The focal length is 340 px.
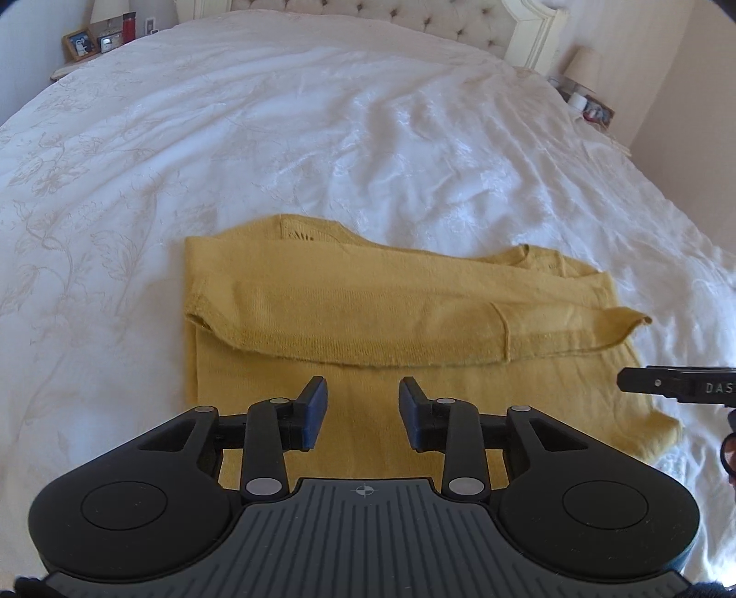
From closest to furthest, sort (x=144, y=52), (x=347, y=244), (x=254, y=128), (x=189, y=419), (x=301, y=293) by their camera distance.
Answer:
(x=189, y=419) < (x=301, y=293) < (x=347, y=244) < (x=254, y=128) < (x=144, y=52)

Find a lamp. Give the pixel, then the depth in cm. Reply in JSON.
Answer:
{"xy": [583, 66], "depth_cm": 119.7}

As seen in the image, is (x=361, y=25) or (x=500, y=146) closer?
(x=500, y=146)

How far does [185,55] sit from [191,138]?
473 mm

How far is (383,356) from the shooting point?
0.227 meters

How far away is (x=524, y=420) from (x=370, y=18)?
65.91 inches

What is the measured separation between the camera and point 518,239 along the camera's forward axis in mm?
348

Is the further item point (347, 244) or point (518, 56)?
point (518, 56)

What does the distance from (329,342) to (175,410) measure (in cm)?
11.0

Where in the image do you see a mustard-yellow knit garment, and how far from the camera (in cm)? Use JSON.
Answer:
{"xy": [368, 322], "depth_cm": 24.1}

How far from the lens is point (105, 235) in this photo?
23.4 centimetres

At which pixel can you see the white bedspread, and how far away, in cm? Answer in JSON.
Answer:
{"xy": [322, 138], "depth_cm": 39.0}

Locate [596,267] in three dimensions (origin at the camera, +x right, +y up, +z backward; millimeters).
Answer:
(300, 53, -366)

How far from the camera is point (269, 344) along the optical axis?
216 millimetres

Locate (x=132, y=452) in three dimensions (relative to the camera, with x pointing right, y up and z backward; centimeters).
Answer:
(-5.5, -3.4, -6.2)

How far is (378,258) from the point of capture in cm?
28.3

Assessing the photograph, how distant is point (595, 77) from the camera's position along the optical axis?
1.218m

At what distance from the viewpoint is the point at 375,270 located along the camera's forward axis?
0.896ft

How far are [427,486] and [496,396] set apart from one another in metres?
0.189

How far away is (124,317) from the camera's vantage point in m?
0.202

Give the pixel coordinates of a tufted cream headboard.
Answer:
[368,11]
